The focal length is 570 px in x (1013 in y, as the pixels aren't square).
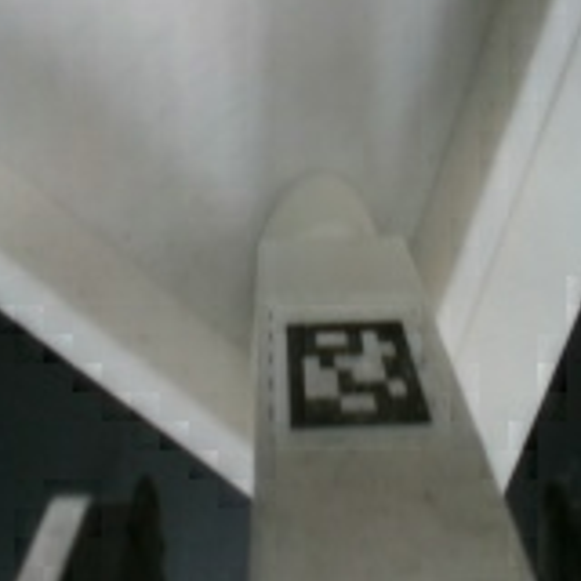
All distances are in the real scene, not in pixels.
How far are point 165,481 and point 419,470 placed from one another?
10.1 cm

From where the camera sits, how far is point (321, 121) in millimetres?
142

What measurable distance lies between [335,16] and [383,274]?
4.2 cm

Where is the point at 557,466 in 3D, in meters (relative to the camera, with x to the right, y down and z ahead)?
(0.077, 0.029, 0.165)

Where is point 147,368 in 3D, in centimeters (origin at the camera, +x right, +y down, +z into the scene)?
(-3.1, 0.9, 12.5)

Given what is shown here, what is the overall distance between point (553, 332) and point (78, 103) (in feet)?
0.375

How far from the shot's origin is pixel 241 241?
0.483 ft

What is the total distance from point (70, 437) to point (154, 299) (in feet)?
0.121

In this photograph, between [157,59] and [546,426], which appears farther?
[546,426]

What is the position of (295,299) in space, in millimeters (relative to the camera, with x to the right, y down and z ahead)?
(1, 1, 109)

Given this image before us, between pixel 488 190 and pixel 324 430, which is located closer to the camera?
pixel 324 430

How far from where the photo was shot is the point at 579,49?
114 millimetres

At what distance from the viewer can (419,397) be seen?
89 mm

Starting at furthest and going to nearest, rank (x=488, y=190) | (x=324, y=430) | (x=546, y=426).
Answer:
(x=546, y=426) > (x=488, y=190) > (x=324, y=430)

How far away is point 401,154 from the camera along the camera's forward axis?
0.471ft

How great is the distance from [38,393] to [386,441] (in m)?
0.110

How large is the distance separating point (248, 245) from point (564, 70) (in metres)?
0.077

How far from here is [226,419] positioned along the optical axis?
13.0cm

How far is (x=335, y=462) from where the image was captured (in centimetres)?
8.0

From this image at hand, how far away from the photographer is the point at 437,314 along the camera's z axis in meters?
0.126

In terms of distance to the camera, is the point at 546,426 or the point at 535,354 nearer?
the point at 535,354

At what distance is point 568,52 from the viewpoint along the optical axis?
4.50 inches

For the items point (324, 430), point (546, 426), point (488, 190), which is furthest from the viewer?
point (546, 426)
